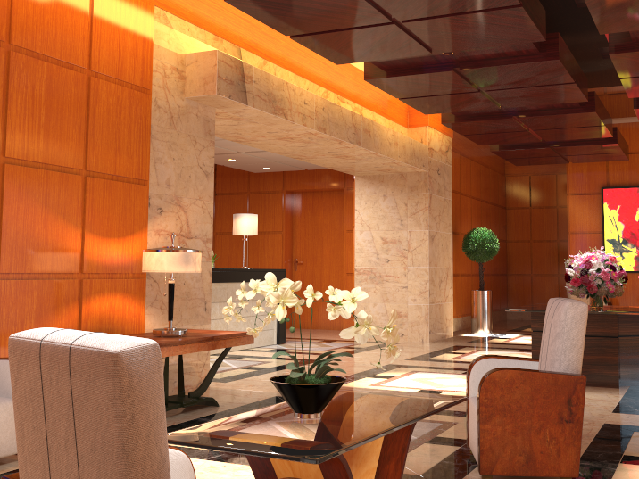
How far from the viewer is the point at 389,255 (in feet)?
42.7

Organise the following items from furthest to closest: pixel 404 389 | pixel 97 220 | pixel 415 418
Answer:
pixel 404 389
pixel 97 220
pixel 415 418

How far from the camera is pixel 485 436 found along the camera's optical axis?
427cm

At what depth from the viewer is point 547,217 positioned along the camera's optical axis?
18.6m

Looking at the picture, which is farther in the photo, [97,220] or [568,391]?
[97,220]

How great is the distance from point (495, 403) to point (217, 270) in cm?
677

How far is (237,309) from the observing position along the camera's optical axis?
36.8 feet

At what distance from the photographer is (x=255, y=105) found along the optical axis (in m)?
7.89

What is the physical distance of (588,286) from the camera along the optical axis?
8.29 metres

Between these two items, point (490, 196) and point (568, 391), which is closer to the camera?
point (568, 391)

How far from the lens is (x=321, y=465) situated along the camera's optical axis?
10.4ft

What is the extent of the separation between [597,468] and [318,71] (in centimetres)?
657

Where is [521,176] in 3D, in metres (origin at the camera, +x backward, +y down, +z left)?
(-18.95, -1.53, -4.88)

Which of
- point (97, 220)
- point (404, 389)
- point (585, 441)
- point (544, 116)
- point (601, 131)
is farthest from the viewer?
point (601, 131)

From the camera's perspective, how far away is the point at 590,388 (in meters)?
7.73

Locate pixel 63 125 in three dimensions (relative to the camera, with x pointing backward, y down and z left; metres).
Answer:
(-5.97, -0.86, 1.93)

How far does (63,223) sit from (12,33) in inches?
55.9

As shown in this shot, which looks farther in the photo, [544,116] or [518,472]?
[544,116]

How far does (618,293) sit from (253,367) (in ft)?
13.5

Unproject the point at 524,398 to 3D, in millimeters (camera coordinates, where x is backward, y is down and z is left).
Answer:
(-4258, 846, -1094)

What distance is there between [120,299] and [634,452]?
401 centimetres

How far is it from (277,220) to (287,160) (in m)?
2.71

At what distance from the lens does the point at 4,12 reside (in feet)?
17.9
